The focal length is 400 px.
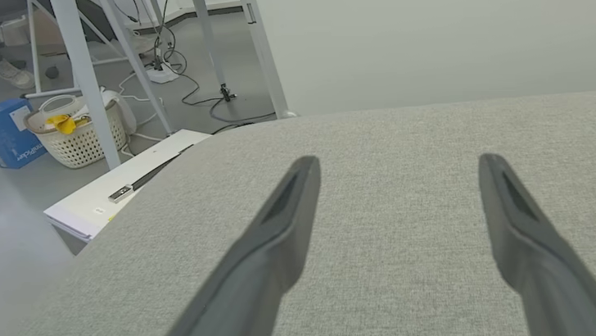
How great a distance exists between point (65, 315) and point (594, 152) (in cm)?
40.7

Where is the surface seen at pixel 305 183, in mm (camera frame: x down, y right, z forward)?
(4, 2, 98)

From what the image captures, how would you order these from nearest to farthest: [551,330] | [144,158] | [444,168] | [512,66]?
[551,330] → [444,168] → [512,66] → [144,158]

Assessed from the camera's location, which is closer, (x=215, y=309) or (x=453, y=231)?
(x=215, y=309)

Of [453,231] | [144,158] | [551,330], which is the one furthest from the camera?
[144,158]

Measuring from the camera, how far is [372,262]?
0.849 ft

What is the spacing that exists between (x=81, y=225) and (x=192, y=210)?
489 millimetres

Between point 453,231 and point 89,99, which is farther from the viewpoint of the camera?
point 89,99

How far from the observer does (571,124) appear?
313 mm

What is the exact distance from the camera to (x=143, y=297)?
305 millimetres

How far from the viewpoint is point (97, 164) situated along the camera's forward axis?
141.2 centimetres

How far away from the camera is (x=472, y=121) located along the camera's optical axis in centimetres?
35.9

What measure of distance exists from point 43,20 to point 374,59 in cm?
240.4

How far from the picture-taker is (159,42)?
7.840 feet

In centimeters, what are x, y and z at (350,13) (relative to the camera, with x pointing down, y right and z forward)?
(-22.8, 7.6, 57.5)

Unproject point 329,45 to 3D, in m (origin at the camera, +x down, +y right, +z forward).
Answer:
(-0.190, 0.048, 0.614)

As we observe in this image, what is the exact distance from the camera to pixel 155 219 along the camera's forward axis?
38.7 cm

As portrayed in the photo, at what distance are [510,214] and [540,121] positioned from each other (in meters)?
0.31

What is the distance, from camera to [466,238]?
9.79 inches

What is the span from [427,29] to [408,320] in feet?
1.51

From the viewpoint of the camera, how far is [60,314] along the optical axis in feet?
1.05

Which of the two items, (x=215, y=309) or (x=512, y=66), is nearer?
(x=215, y=309)
